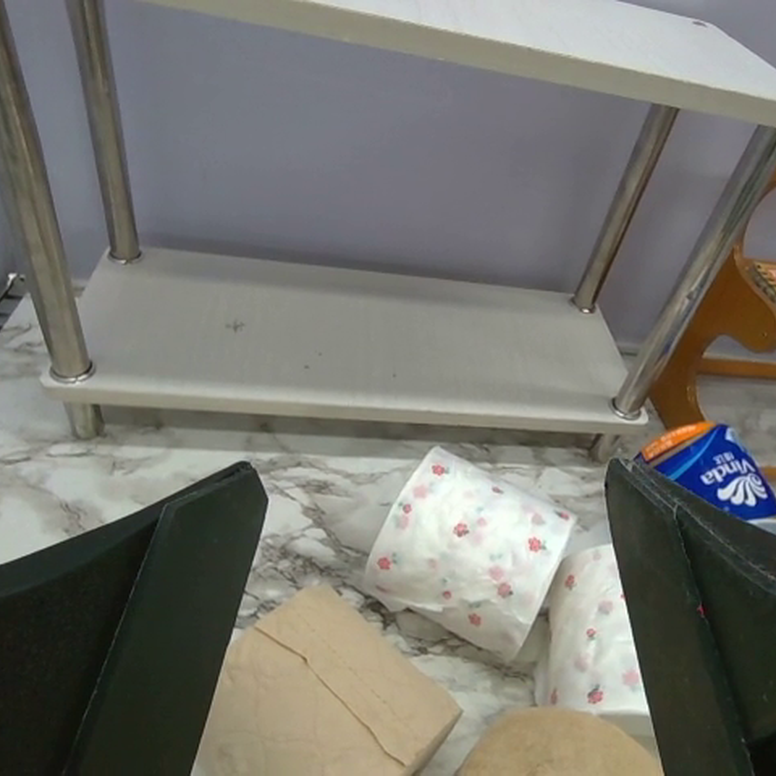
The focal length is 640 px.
1. Would a gripper entering from the right border of the photo reach the tan-brown paper towel roll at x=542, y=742 sooner than one entering from the left border? Return JSON.
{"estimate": "yes"}
2. Which way should the tan-brown paper towel roll slide to get closer to the centre of the photo, right or left? Return JSON.
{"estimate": "left"}
